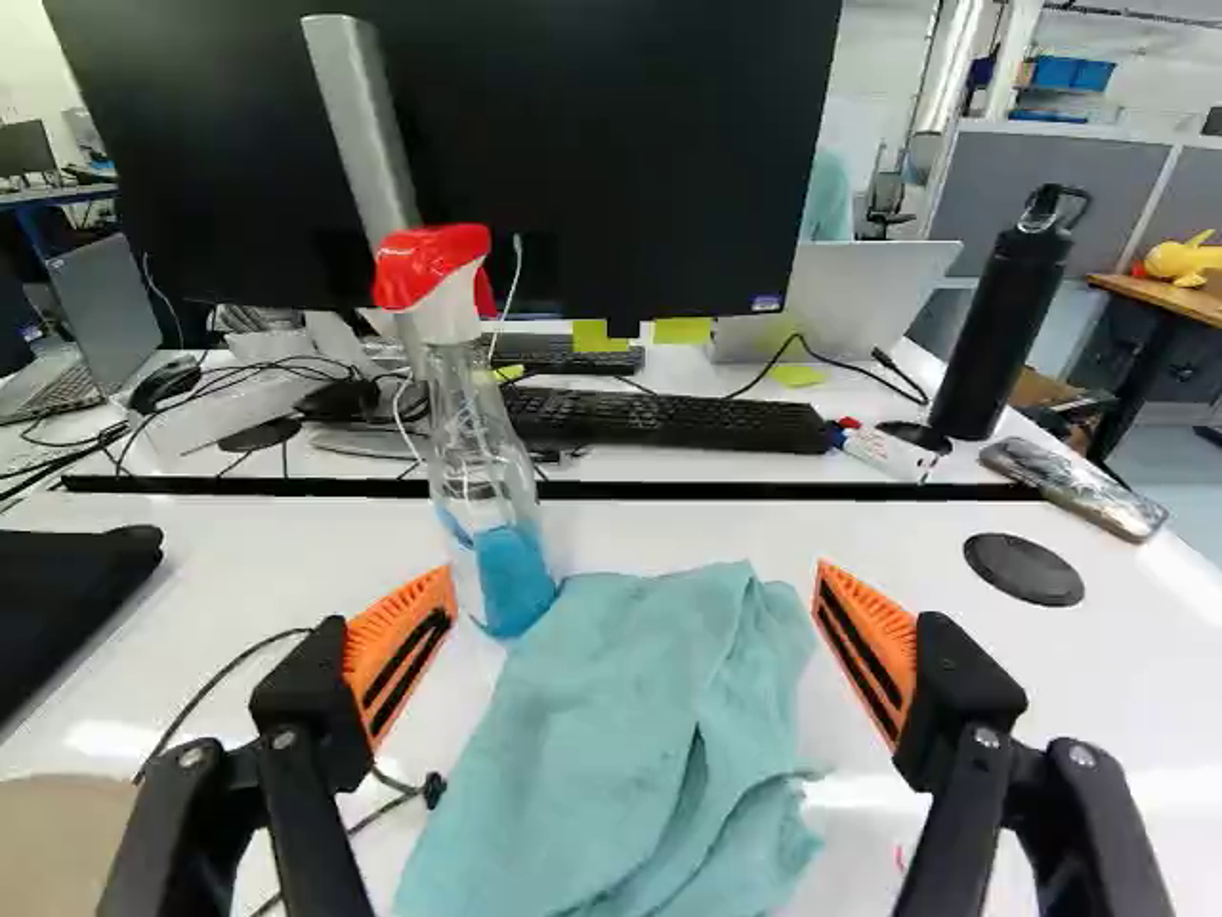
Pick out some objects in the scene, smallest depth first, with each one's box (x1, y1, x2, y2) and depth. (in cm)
- teal cloth: [395, 564, 817, 917]; 23.8 cm
- clear spray bottle: [374, 225, 556, 638]; 27.3 cm
- black round disc: [964, 533, 1085, 608]; 39.8 cm
- black monitor: [46, 0, 840, 327]; 43.9 cm
- smartphone: [980, 437, 1169, 543]; 47.5 cm
- black water bottle: [928, 183, 1090, 439]; 47.9 cm
- black keyboard: [502, 386, 832, 455]; 56.1 cm
- black round disc: [876, 420, 953, 457]; 57.8 cm
- black round disc: [218, 416, 302, 455]; 58.1 cm
- yellow sticky note: [573, 319, 628, 353]; 58.8 cm
- black computer mouse: [130, 357, 202, 415]; 59.1 cm
- yellow sticky note: [653, 317, 712, 344]; 61.6 cm
- silver laptop: [710, 241, 962, 363]; 69.2 cm
- yellow sticky note: [769, 365, 827, 388]; 74.7 cm
- black keyboard: [491, 332, 645, 376]; 78.0 cm

